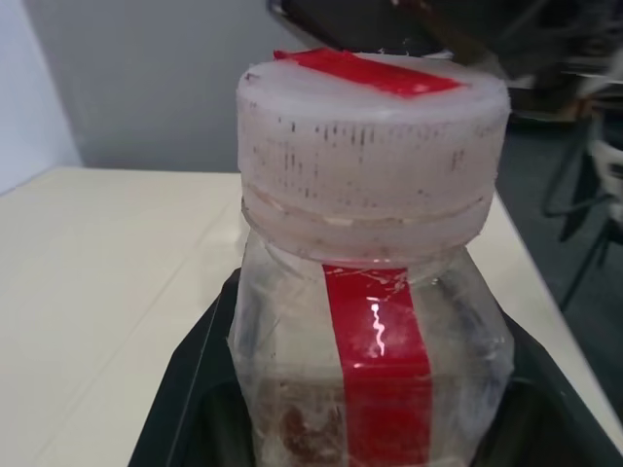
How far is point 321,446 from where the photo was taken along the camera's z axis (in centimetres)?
6.0

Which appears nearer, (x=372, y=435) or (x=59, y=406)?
(x=372, y=435)

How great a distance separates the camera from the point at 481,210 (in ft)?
0.200

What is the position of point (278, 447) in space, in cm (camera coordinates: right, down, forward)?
(-0.5, 3.4, 6.1)

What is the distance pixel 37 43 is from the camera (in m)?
0.666

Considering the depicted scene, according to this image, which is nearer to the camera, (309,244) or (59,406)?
(309,244)

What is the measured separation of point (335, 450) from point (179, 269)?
1.294ft

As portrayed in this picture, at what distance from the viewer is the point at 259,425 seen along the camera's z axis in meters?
0.061

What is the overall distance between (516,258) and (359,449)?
0.437 metres

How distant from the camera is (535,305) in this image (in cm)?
37.0

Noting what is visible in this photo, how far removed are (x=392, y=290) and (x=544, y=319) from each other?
365mm

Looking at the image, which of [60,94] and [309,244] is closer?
[309,244]

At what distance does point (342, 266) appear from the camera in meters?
0.060

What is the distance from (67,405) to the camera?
0.281m

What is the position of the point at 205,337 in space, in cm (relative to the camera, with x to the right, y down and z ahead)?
(-1.8, 1.8, 6.7)

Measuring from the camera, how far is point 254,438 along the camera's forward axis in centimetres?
6.3

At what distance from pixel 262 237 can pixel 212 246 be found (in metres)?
0.415

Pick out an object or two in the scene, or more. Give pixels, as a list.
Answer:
- white cap (376, 118)
